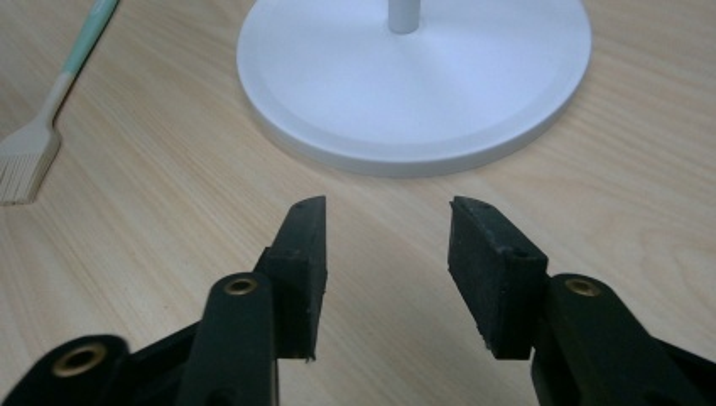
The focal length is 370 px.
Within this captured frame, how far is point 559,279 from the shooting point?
0.070 m

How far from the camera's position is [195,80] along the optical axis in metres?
0.233

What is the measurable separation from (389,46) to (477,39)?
0.051m

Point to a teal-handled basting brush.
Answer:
(37,127)

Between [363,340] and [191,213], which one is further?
[191,213]

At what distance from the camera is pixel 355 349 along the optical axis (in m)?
0.146

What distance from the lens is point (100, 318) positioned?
162 millimetres

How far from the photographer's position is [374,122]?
0.189m

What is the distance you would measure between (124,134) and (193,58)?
69 millimetres

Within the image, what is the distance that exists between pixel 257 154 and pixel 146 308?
0.299 ft

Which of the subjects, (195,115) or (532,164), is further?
(195,115)

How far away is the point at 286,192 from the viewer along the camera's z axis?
0.186 meters

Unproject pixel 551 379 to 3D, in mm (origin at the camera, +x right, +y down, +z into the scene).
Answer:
(35, 32, 66)

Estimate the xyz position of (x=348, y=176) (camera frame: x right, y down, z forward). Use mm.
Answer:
(-4, -13, 186)

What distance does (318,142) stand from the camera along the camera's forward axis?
18.4 centimetres

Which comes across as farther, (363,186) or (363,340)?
(363,186)

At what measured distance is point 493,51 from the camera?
0.205 metres

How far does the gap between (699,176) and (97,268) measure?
286 millimetres
